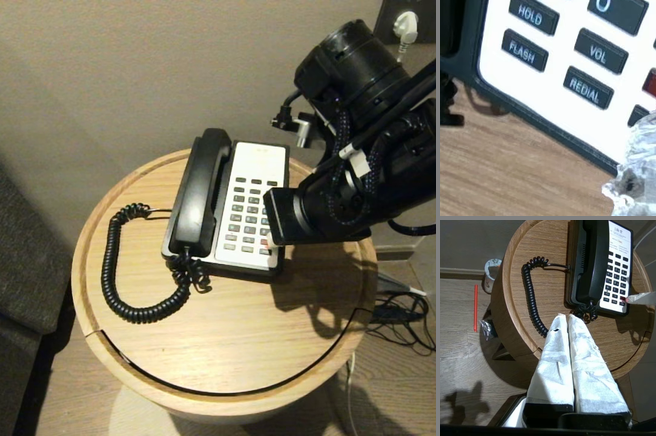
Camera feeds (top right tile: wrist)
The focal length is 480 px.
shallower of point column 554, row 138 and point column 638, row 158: Point column 638, row 158.
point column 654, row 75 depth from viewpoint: 12.4 cm.
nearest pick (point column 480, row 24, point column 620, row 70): Point column 620, row 70.
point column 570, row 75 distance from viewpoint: 13.9 cm.
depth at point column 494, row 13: 14.5 cm.
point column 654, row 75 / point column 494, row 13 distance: 5.1 cm.
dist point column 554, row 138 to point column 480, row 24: 4.0 cm.
